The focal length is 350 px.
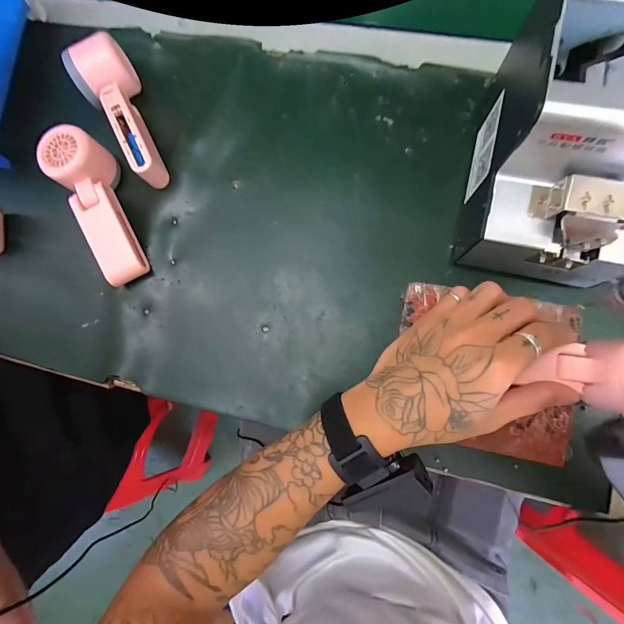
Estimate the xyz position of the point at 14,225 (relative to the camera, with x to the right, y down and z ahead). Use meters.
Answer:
(-0.342, -0.099, 0.400)

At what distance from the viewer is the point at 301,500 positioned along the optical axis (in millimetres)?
271

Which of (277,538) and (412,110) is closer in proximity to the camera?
(277,538)

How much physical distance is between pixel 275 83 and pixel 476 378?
368mm

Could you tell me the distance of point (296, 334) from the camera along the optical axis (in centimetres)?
35.7

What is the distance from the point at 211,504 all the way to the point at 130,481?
54.3cm

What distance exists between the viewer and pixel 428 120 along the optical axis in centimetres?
36.7

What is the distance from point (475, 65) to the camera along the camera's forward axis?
0.358 m

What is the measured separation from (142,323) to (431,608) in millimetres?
422

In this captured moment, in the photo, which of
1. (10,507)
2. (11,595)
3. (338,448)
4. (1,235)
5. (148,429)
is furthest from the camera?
(148,429)

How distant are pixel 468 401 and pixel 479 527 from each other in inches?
11.47

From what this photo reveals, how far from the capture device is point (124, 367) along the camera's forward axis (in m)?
0.368

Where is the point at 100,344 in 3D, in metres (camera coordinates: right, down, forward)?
(-0.238, 0.036, 0.392)

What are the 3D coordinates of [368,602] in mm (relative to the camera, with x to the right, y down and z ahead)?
(53, 274, 328)

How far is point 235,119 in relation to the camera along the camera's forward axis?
39.3cm

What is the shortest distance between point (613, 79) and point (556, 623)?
1.285 meters

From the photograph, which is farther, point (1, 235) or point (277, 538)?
point (1, 235)

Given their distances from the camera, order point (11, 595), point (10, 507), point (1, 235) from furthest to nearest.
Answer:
point (10, 507) → point (1, 235) → point (11, 595)

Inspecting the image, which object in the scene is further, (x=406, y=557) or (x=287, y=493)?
(x=406, y=557)

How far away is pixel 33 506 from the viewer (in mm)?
497

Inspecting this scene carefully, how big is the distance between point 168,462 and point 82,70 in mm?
1053

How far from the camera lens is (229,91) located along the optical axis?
15.53 inches

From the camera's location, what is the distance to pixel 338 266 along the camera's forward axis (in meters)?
0.360
